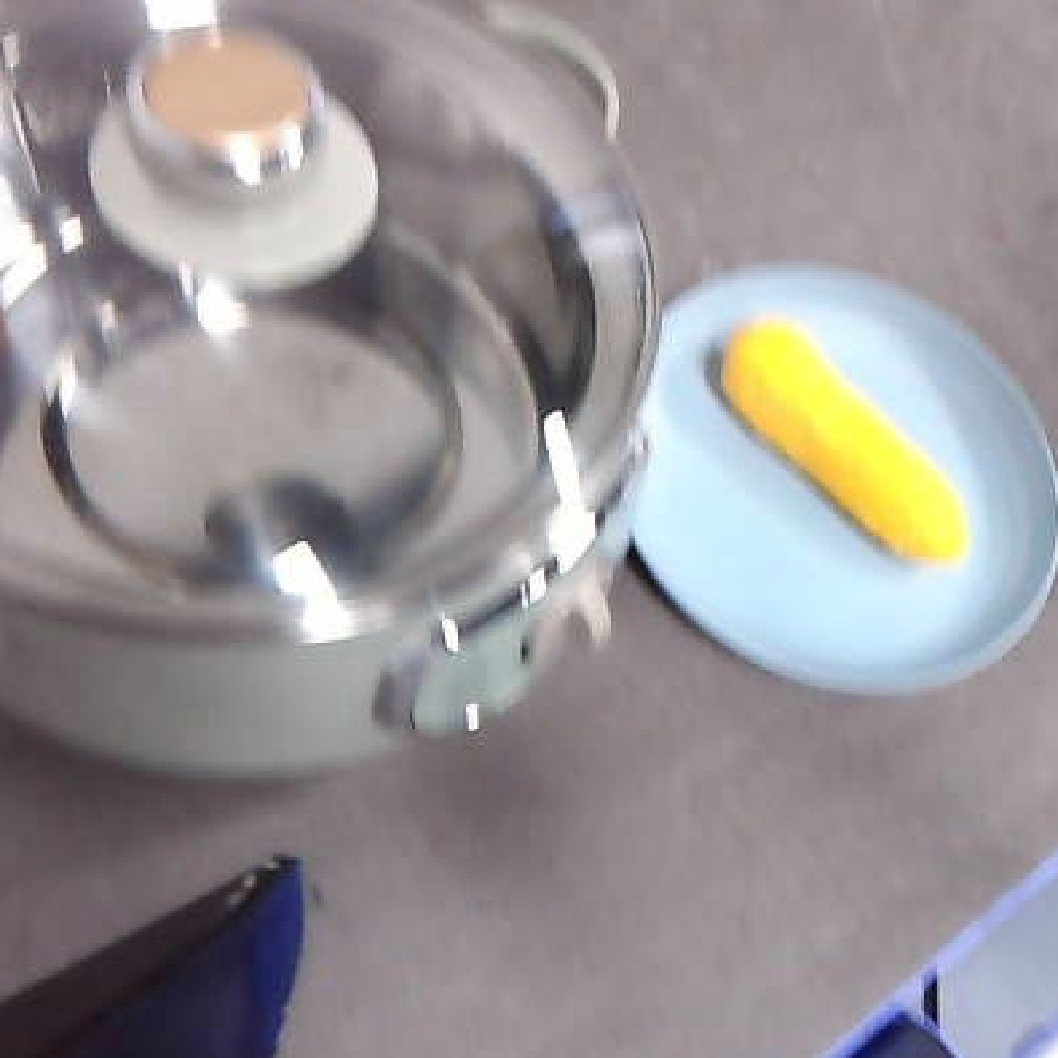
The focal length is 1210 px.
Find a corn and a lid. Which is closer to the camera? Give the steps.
Corn: pixel (842, 437), depth ~ 50.5 cm
Lid: pixel (229, 322), depth ~ 44.6 cm
Depths: 44.6 < 50.5
Answer: lid
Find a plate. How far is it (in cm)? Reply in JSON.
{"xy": [748, 574], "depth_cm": 49.8}
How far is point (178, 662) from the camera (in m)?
0.312
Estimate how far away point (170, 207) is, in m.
0.313
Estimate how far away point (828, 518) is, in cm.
51.7
